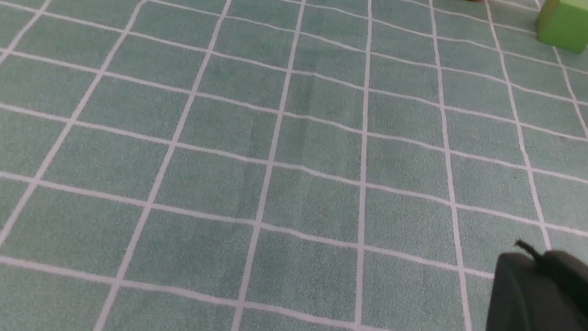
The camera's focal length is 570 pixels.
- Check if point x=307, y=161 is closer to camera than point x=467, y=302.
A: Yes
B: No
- B
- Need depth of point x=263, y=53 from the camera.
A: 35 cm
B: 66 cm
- A
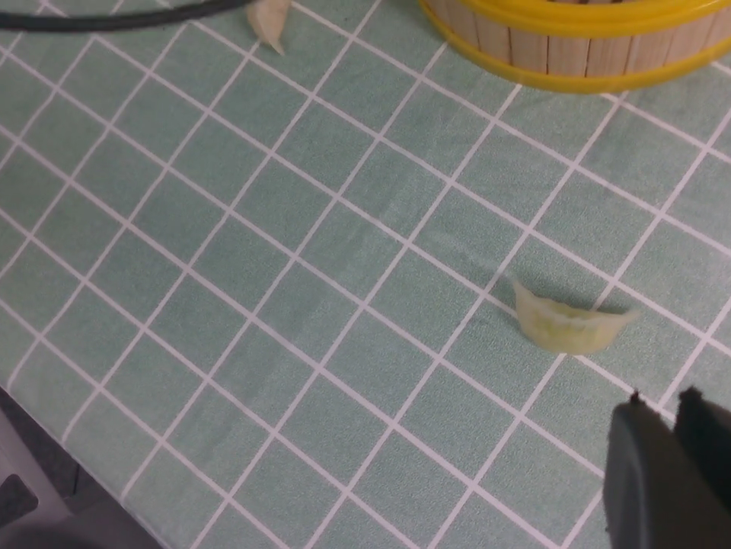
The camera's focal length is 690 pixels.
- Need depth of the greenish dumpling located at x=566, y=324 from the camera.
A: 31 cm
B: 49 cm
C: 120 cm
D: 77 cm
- A
